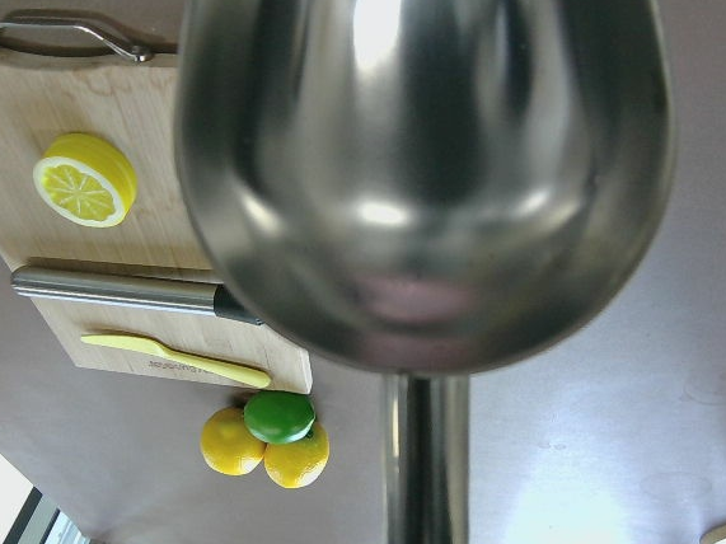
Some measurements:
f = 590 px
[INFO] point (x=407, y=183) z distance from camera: 0.114m.
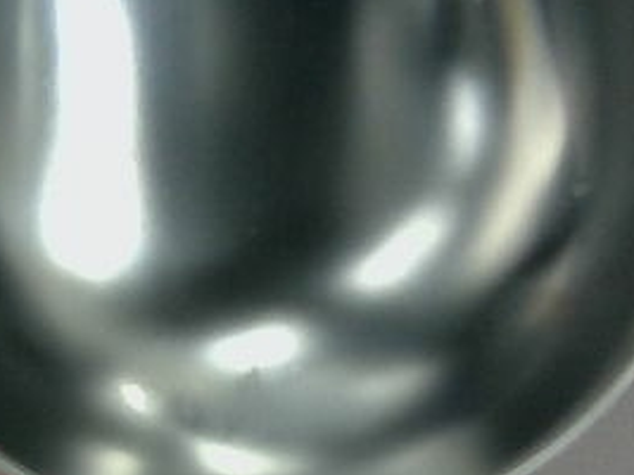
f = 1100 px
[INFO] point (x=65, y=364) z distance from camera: 0.121m.
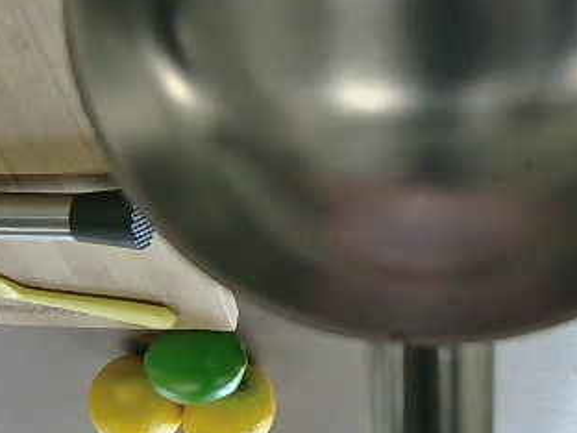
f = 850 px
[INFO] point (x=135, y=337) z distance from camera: 0.621m.
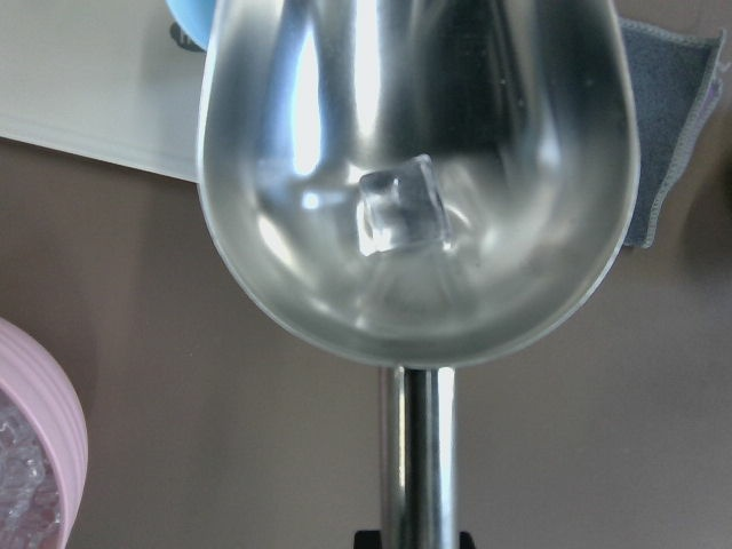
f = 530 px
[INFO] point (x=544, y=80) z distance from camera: 0.142m.
